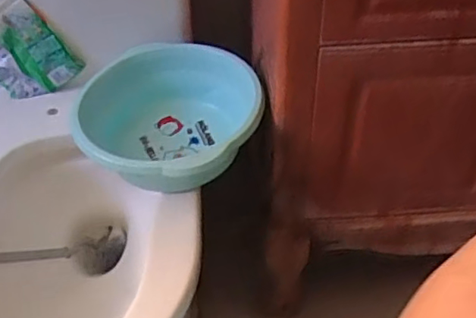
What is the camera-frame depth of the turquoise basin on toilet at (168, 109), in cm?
85.9
